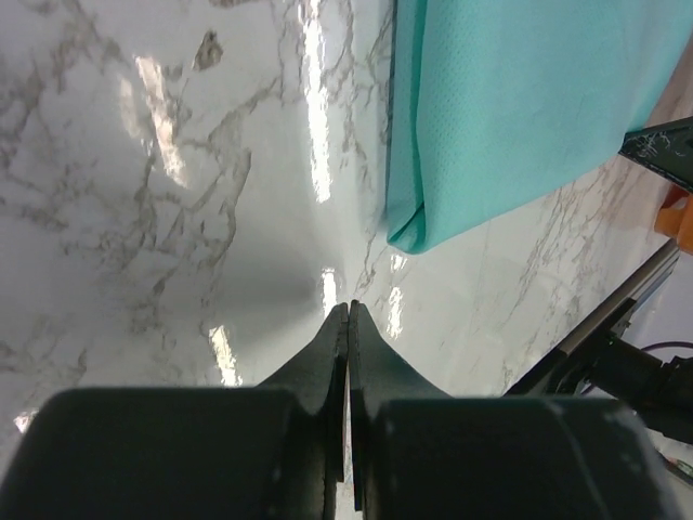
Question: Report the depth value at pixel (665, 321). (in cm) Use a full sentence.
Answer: In camera coordinates, pixel (665, 321) has a depth of 72.8 centimetres.

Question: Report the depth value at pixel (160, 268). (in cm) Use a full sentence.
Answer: In camera coordinates, pixel (160, 268) has a depth of 10.9 centimetres.

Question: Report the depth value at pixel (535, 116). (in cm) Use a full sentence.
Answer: In camera coordinates, pixel (535, 116) has a depth of 15.7 centimetres.

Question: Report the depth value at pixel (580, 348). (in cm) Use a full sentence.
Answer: In camera coordinates, pixel (580, 348) has a depth of 44.7 centimetres.

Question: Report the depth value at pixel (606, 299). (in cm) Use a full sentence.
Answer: In camera coordinates, pixel (606, 299) has a depth of 48.6 centimetres.

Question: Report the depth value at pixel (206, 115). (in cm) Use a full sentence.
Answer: In camera coordinates, pixel (206, 115) has a depth of 10.0 centimetres.

